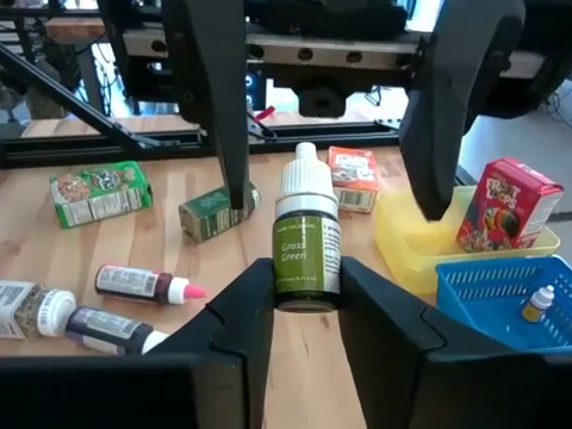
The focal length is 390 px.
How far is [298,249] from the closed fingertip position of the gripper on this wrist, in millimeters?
17

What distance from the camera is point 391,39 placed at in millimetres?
151

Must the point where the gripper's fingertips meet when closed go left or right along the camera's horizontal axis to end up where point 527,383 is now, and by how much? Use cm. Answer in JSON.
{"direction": "right", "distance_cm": 1.6}

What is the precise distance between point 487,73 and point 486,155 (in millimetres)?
2728

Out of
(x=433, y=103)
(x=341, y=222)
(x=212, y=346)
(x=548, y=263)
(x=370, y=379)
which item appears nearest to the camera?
(x=212, y=346)

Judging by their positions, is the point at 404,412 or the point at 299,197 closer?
the point at 404,412

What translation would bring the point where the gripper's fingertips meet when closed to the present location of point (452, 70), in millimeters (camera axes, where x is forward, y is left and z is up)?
(17, -47, 64)

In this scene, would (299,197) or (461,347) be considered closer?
(461,347)

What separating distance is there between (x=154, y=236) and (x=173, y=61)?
39.8cm

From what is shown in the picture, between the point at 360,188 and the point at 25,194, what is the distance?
0.492 metres

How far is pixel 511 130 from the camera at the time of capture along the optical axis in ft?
9.413

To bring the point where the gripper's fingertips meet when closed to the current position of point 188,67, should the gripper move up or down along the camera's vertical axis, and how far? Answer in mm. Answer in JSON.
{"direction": "up", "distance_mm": 73}

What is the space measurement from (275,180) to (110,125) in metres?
0.283

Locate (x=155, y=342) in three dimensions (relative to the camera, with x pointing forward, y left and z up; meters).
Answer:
(0.353, 0.120, -0.118)

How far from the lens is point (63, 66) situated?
146.6cm

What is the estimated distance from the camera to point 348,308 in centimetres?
9.3

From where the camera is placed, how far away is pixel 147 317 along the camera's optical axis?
1.332 ft

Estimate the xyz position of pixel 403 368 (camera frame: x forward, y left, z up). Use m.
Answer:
(0.065, -0.020, -0.026)

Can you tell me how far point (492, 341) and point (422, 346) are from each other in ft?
0.039

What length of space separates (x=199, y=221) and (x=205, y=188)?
12.8 centimetres

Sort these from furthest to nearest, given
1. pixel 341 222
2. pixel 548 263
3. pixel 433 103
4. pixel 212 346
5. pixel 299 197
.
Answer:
pixel 341 222 → pixel 548 263 → pixel 433 103 → pixel 299 197 → pixel 212 346

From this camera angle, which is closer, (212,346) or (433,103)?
(212,346)

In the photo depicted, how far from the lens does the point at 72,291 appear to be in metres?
0.427

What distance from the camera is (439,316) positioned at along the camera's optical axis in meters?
0.071

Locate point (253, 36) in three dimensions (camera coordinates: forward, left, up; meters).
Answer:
(0.150, 0.013, 0.070)

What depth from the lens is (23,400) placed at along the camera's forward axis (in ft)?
0.116

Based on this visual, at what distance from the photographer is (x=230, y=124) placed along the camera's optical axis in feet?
0.374
